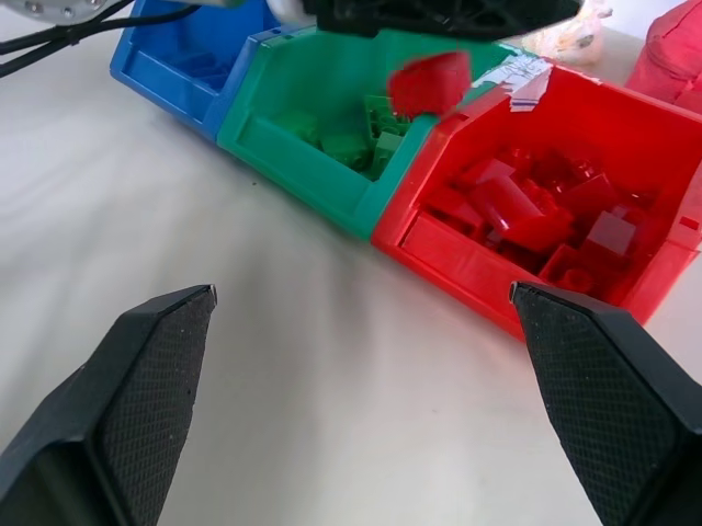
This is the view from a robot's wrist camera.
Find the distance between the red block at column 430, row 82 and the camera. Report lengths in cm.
20.4 centimeters
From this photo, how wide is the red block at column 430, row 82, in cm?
2.7 centimeters
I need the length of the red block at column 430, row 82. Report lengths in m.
0.040 meters
